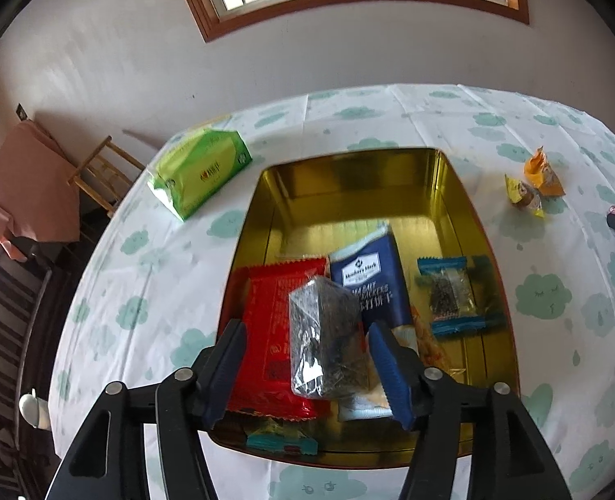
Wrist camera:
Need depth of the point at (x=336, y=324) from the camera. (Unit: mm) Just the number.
126

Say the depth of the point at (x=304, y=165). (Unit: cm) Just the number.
23.0

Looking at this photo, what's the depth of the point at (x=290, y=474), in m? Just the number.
0.120

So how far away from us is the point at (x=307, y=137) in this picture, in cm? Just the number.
34.9

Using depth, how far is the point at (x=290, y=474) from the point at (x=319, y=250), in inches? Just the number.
7.2

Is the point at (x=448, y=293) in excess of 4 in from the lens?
yes

